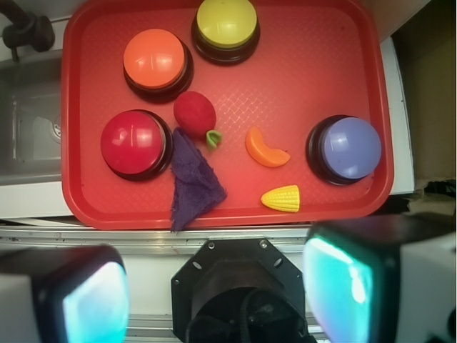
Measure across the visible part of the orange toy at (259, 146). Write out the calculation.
Physical span ≈ 5.7 cm
Opposite edges: (245, 135), (282, 165)
Span in the image = sqrt((282 - 245)^2 + (165 - 135)^2) = 48 px
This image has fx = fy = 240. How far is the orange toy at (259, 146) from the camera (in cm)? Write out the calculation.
Depth = focal length * physical span / span in the image = 240 * 5.7 / 48 = 28.5 cm
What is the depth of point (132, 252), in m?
0.283
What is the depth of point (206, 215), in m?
0.283
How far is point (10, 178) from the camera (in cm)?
29.2
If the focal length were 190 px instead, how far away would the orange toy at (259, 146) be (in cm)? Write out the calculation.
Depth = focal length * physical span / span in the image = 190 * 5.7 / 48 = 22.6 cm
